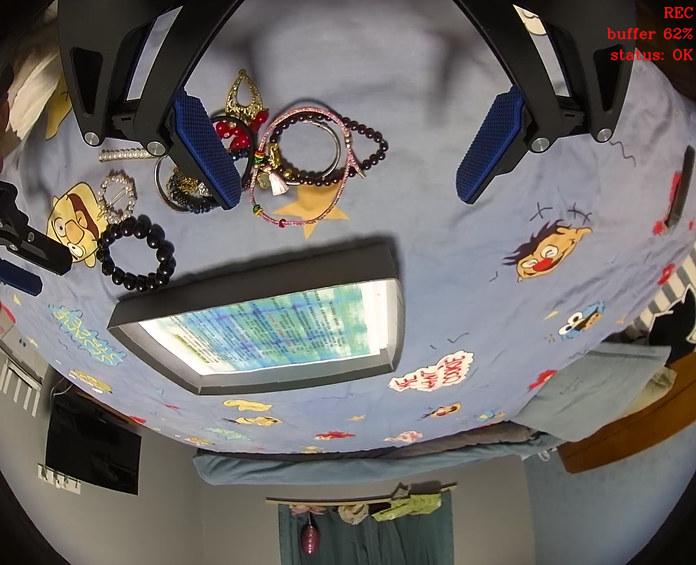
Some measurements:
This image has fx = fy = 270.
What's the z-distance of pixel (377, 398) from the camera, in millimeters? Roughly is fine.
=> 489
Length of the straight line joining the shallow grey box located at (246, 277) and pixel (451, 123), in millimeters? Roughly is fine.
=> 187
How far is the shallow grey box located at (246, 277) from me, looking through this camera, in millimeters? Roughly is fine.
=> 201
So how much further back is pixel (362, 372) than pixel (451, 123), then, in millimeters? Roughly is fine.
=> 185
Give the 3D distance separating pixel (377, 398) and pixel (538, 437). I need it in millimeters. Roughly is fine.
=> 1095
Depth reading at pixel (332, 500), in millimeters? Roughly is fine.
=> 1676
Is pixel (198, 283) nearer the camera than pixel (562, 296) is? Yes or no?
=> Yes.
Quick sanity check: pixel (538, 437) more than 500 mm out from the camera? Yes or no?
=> Yes.
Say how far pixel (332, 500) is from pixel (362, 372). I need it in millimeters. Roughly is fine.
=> 2209
